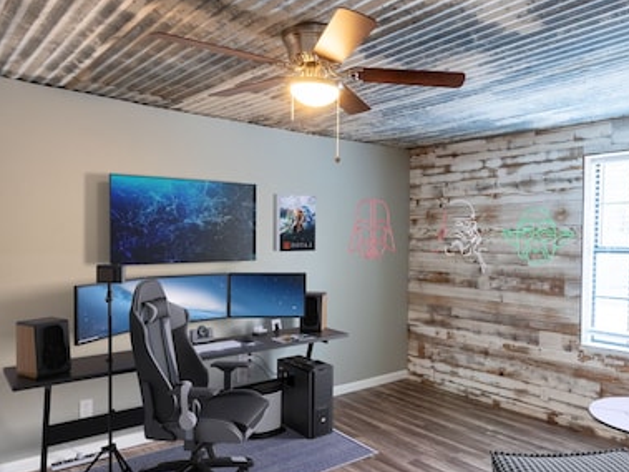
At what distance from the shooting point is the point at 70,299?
370cm

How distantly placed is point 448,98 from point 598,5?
1417 millimetres

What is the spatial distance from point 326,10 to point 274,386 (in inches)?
113

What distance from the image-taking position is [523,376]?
14.1 ft

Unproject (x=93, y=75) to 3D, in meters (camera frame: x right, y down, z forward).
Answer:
(-1.24, -0.92, 3.36)

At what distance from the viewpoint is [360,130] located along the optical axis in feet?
14.9

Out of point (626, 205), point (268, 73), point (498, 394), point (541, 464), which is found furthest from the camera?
point (498, 394)

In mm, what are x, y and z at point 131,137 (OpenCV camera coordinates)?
(-1218, -669, 3927)

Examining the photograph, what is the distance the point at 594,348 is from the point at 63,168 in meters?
3.91

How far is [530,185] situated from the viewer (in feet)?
14.1

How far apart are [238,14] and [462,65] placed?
1181mm

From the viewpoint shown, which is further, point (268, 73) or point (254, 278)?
point (254, 278)

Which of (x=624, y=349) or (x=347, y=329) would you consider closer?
(x=624, y=349)

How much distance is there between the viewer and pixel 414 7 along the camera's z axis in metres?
2.14

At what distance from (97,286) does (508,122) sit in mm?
3100

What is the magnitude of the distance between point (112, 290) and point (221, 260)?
94cm

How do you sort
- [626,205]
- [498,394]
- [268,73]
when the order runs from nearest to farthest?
[268,73] → [626,205] → [498,394]

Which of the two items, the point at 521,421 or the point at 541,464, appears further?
the point at 521,421

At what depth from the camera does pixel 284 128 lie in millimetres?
4594

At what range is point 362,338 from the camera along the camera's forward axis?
202 inches

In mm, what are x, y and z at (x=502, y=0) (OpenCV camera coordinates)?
(728, -907, 2012)

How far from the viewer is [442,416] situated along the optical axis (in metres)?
4.32

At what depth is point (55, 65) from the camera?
321 cm
